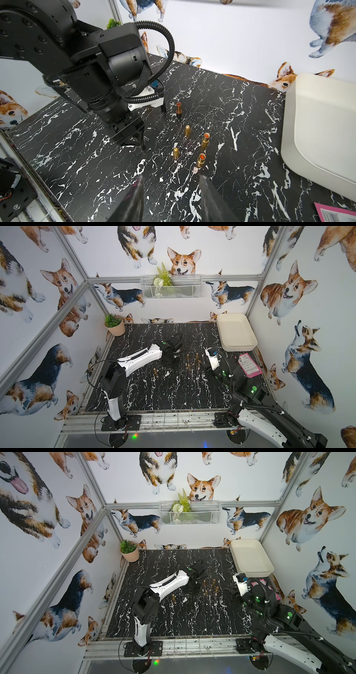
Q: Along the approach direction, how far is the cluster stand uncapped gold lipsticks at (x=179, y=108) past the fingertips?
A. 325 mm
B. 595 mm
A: A.
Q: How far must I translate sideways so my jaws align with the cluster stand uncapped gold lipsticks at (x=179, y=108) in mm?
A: right by 19 mm
